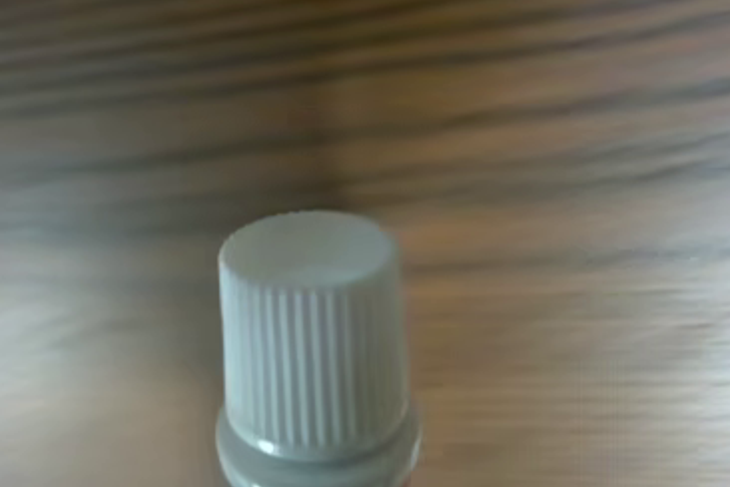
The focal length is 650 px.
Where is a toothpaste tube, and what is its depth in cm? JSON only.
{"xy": [318, 424], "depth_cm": 6.7}
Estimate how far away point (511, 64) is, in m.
0.07
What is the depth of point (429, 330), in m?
0.09
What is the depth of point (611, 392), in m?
0.09
